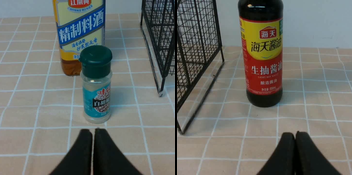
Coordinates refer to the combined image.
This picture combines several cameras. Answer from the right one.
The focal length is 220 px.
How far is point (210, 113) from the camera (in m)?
0.361
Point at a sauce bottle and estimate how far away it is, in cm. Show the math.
Location: (262, 61)
Edges: (242, 53), (282, 53)
Apparent span = 282 - 242 = 40 px
Real span ≈ 5.7 cm
Distance = focal length × real span / apparent span = 220 × 5.7 / 40 = 31.4 cm
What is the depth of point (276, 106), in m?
0.382
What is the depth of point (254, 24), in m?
0.277
